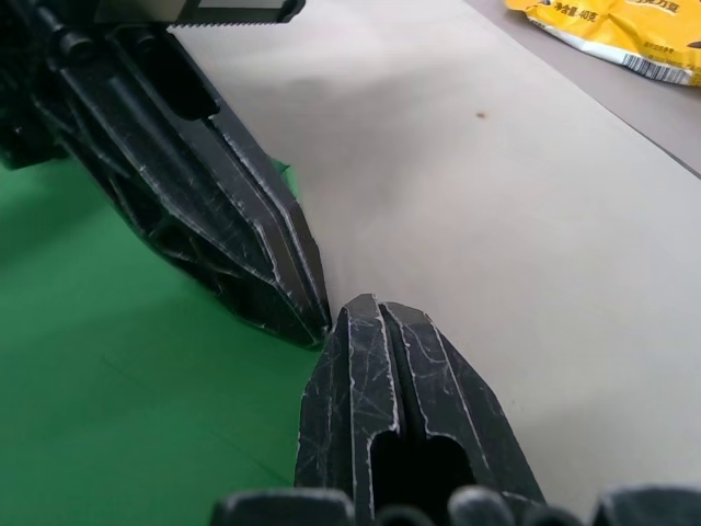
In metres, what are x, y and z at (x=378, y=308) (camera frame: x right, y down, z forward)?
(0.006, 0.011, 0.095)

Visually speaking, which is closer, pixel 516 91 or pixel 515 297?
pixel 515 297

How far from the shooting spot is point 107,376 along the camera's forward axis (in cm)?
8.8

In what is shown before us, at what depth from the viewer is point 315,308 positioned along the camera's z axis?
95 mm

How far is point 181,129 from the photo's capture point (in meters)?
0.085

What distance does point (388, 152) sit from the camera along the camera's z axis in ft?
0.464

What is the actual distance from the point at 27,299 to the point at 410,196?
0.331 feet

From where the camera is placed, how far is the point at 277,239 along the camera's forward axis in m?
0.090

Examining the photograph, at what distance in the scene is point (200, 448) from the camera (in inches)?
3.24

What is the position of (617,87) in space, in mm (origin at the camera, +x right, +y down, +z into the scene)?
(121, -79, 193)

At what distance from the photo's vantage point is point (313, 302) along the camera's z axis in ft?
0.309

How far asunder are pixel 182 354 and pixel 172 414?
13 mm

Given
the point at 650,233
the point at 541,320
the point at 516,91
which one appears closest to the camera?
the point at 541,320

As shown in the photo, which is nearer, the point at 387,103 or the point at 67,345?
the point at 67,345

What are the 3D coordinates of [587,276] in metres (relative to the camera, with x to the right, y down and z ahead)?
(0.070, 0.005, 0.126)

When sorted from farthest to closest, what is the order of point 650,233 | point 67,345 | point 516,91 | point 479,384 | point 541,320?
1. point 516,91
2. point 650,233
3. point 541,320
4. point 67,345
5. point 479,384

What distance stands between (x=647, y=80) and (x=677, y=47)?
17 mm

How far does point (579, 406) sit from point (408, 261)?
0.180 feet

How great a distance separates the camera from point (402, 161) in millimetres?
140

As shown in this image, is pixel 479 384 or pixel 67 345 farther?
pixel 67 345

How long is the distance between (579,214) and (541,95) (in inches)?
2.59

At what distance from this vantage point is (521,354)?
0.107m

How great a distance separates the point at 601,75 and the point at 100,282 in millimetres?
220
